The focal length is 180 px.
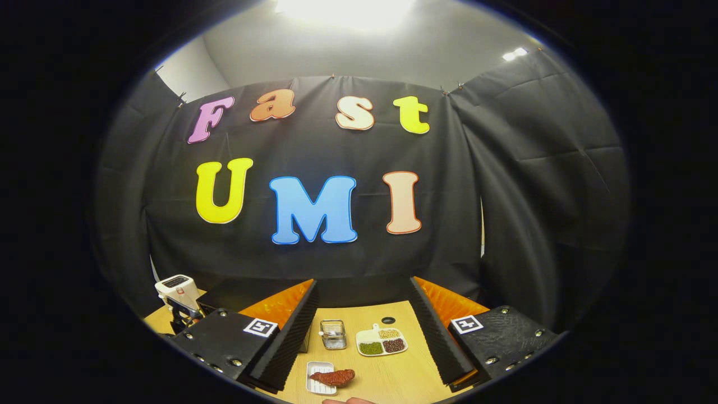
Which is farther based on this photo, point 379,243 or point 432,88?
point 432,88

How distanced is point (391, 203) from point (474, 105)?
0.836 meters

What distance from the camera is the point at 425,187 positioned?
0.771 metres

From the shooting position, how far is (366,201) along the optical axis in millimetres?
711

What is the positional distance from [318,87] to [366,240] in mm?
887

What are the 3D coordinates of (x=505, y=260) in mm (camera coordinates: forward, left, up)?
(532, -597, -253)

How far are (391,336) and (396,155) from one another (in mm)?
805

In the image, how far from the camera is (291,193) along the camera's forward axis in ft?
2.131

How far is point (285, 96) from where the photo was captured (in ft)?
2.207

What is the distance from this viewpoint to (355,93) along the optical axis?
0.764 metres

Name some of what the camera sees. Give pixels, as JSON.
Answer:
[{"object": "toaster", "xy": [176, 289]}, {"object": "food", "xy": [333, 377]}, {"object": "divided plate", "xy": [381, 342]}, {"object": "wire basket", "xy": [333, 333]}]

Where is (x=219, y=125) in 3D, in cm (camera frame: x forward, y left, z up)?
(58.4, 68.5, 44.5)

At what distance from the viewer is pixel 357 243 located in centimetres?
68.7

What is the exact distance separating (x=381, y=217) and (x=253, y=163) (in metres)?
0.582

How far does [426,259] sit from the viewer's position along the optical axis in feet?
2.410

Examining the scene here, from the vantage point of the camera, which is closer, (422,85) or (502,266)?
(502,266)

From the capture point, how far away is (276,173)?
64.1cm
